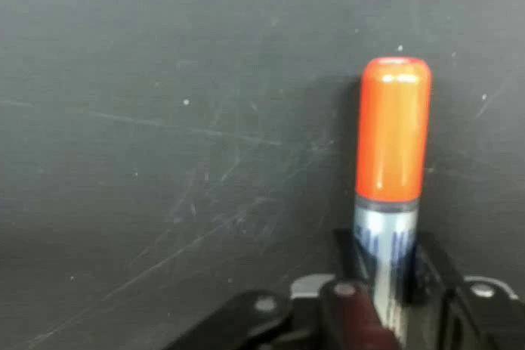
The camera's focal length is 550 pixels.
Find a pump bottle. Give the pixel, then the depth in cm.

No pump bottle in view, so I can't say.

Find the marker. Give the pixel, then the depth in cm.

column 390, row 190, 15 cm

At which pixel can you see the red cap, and how far away, in cm?

column 394, row 131, 15 cm

